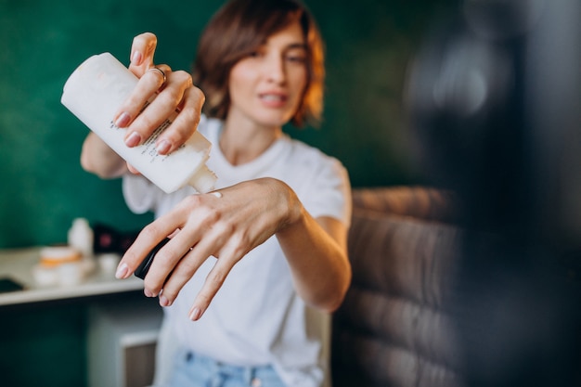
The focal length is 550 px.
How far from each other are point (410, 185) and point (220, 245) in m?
2.65

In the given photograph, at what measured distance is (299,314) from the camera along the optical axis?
3.77 ft

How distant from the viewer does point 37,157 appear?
6.39ft

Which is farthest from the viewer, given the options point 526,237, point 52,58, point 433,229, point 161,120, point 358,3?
point 358,3

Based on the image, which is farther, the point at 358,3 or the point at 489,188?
the point at 358,3

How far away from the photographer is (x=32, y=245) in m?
1.97

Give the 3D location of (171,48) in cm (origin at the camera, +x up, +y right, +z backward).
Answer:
(58, -48, -221)

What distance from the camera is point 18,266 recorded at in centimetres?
171

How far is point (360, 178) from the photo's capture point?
9.69ft

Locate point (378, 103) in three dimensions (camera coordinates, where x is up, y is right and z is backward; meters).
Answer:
(0.49, 0.47, -2.98)

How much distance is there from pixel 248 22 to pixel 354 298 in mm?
1053

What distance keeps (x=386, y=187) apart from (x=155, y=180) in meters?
2.56

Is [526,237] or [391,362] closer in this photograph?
[526,237]

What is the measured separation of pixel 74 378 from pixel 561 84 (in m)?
2.11

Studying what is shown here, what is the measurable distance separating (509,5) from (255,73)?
3.01 feet

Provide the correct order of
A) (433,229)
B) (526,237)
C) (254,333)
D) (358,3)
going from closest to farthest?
(526,237) < (254,333) < (433,229) < (358,3)

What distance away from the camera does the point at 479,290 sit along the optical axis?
408 mm

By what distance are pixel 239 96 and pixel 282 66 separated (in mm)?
117

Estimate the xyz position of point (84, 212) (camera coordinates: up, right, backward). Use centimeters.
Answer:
(-7, -77, -206)

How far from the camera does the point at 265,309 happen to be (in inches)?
43.9

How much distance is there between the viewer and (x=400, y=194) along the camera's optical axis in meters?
2.77

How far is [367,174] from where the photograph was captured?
9.78 feet

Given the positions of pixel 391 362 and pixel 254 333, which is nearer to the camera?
pixel 254 333
